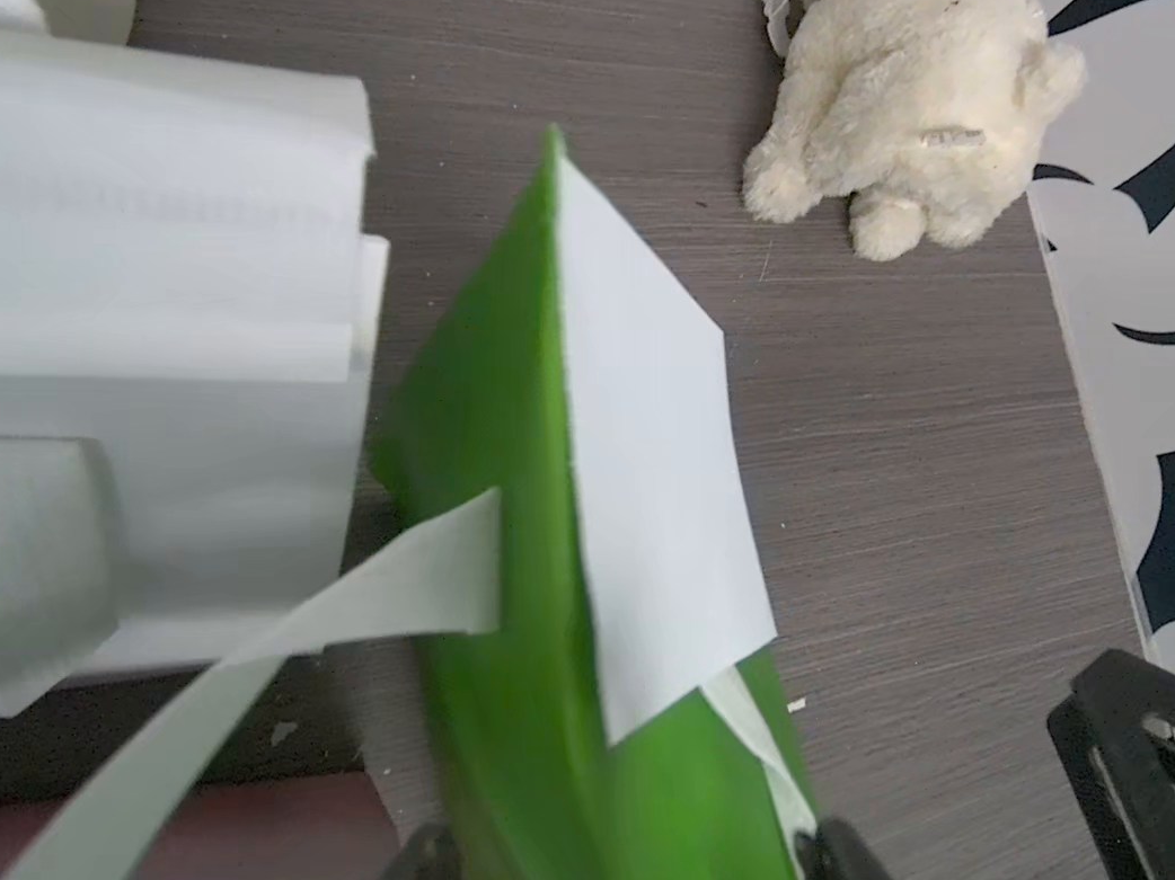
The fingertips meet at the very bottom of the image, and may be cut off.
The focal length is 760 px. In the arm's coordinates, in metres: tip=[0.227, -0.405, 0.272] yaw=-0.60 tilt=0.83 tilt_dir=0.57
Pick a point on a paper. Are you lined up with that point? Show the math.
Paper: at (8, 518)
Spot straight below the gripper: (386, 731)
Gap right in the image ≈ -0.088 m
Gap up in the image ≈ 0.046 m
Image right, in the arm's axes = (cos(yaw), sin(yaw)) = (cos(-0.60), sin(-0.60)) = (0.825, -0.565)
Image up, in the arm's axes = (-sin(yaw), cos(yaw)) = (0.565, 0.825)
Move = gap right · image right + gap up · image up = -0.088 · (0.825, -0.565) + 0.046 · (0.565, 0.825) = (-0.047, 0.088) m
New position = tip + move = (0.227, -0.405) + (-0.047, 0.088) = (0.180, -0.317) m
Length of the move = √((-0.047)² + 0.088²) = 0.100 m
Lined up (within 0.02 m)? 0.100 ≥ 0.02, so no
